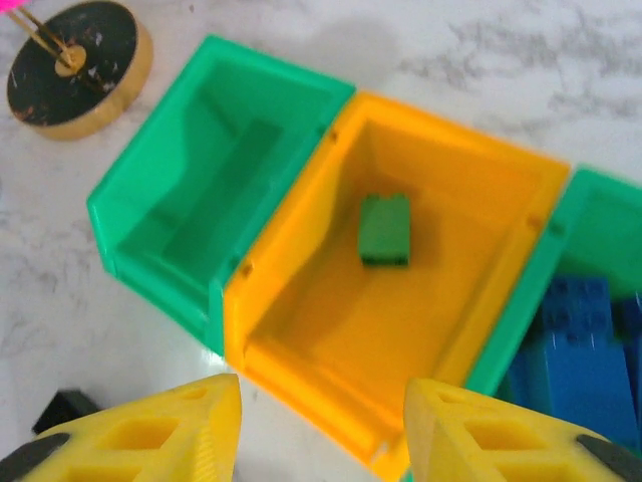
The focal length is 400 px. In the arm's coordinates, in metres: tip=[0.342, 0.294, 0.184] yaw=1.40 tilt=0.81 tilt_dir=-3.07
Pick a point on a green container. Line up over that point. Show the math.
Green container: pixel (182, 206)
Where the gripper would land: (388, 392)
Gap right in the picture ≈ -0.154 m
Gap up in the picture ≈ 0.137 m
Picture right, in the arm's axes = (cos(yaw), sin(yaw)) = (cos(1.40), sin(1.40)) = (0.170, 0.985)
Picture up, in the arm's axes = (-sin(yaw), cos(yaw)) = (-0.985, 0.170)
Move = gap right × picture right + gap up × picture up = -0.154 × (0.170, 0.985) + 0.137 × (-0.985, 0.170) = (-0.161, -0.128) m
Target = tip + move = (0.342, 0.294) + (-0.161, -0.128) = (0.181, 0.166) m
Length of the move = √((-0.161)² + (-0.128)²) = 0.206 m
Lined up before the move (within 0.02 m)? 0.206 ≥ 0.02, so no
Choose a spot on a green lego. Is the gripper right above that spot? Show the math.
Green lego: pixel (384, 223)
Where the gripper would land: (388, 392)
Gap right in the picture ≈ 0.005 m
Gap up in the picture ≈ 0.098 m
Picture right, in the arm's axes = (cos(yaw), sin(yaw)) = (cos(1.40), sin(1.40)) = (0.170, 0.985)
Picture up, in the arm's axes = (-sin(yaw), cos(yaw)) = (-0.985, 0.170)
Move = gap right × picture right + gap up × picture up = 0.005 × (0.170, 0.985) + 0.098 × (-0.985, 0.170) = (-0.096, 0.022) m
Target = tip + move = (0.342, 0.294) + (-0.096, 0.022) = (0.246, 0.316) m
Length of the move = √((-0.096)² + 0.022²) = 0.098 m
Lined up (within 0.02 m)? 0.098 ≥ 0.02, so no
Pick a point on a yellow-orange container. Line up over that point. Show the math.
Yellow-orange container: pixel (331, 331)
Where the gripper would land: (388, 392)
Gap right in the picture ≈ -0.036 m
Gap up in the picture ≈ 0.038 m
Picture right, in the arm's axes = (cos(yaw), sin(yaw)) = (cos(1.40), sin(1.40)) = (0.170, 0.985)
Picture up, in the arm's axes = (-sin(yaw), cos(yaw)) = (-0.985, 0.170)
Move = gap right × picture right + gap up × picture up = -0.036 × (0.170, 0.985) + 0.038 × (-0.985, 0.170) = (-0.044, -0.029) m
Target = tip + move = (0.342, 0.294) + (-0.044, -0.029) = (0.298, 0.265) m
Length of the move = √((-0.044)² + (-0.029)²) = 0.053 m
Lined up before the move (within 0.02 m)? 0.053 ≥ 0.02, so no
